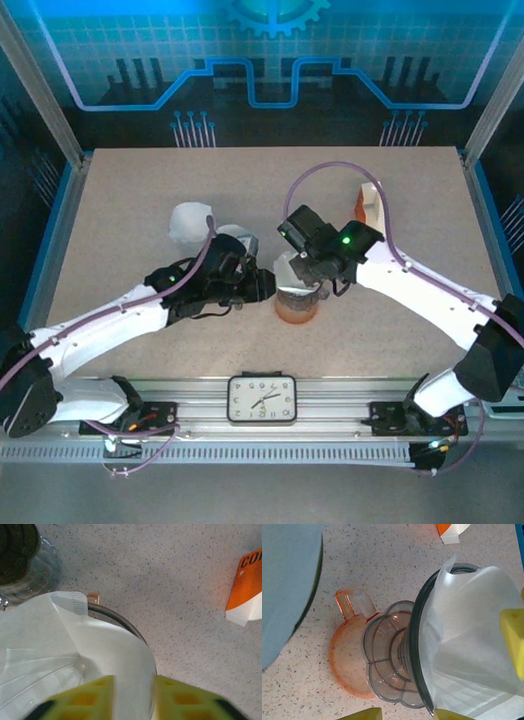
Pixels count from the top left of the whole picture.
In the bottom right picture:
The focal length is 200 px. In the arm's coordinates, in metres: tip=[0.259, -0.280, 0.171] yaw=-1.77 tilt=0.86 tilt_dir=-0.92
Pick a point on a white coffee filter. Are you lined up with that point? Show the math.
White coffee filter: pixel (471, 635)
Spot straight below the gripper: (319, 692)
Gap right in the image: about 0.066 m
Gap up in the image: about 0.048 m
Image right, in the arm's axes = (cos(yaw), sin(yaw)) = (cos(-1.77), sin(-1.77)) = (-0.198, -0.980)
Image up, in the arm's axes = (-sin(yaw), cos(yaw)) = (0.980, -0.198)
Move = gap right * image right + gap up * image up = 0.066 * (-0.198, -0.980) + 0.048 * (0.980, -0.198) = (0.034, -0.074) m
Target = tip + move = (0.259, -0.280) + (0.034, -0.074) = (0.293, -0.354) m
Distance to move = sqrt(0.034^2 + (-0.074)^2) = 0.081 m
Lined up (within 0.02 m)? 0.081 >= 0.02, so no
